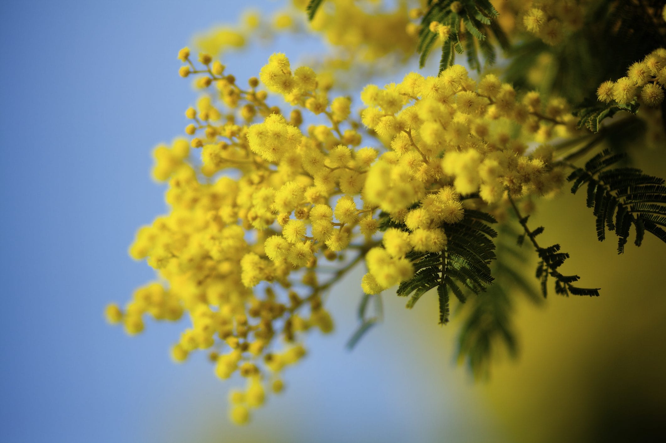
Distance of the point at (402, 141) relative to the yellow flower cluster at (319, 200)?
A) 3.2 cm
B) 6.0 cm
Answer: A
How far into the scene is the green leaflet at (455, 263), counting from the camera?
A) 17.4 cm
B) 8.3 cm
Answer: A
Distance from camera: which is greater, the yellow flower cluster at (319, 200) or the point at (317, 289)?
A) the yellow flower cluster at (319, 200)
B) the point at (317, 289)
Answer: B
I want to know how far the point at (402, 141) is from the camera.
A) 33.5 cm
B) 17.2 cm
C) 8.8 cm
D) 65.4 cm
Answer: B
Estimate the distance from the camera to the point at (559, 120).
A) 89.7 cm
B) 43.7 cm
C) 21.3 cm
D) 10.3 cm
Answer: C
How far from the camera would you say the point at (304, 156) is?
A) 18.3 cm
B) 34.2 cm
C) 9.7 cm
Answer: A
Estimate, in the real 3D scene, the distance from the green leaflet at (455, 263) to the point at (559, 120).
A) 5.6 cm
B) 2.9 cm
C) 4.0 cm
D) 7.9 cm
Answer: D
